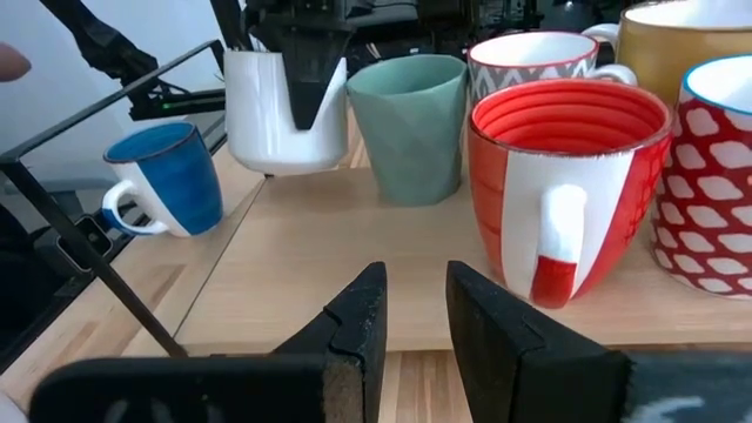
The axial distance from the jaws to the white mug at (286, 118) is 7.8 inches.
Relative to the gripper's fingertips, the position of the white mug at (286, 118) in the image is higher.
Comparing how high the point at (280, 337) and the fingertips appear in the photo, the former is lower.
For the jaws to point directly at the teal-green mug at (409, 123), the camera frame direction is up.
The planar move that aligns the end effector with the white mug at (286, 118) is 3.3 inches left and 0.8 inches up.
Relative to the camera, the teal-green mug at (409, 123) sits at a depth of 10.4 inches.
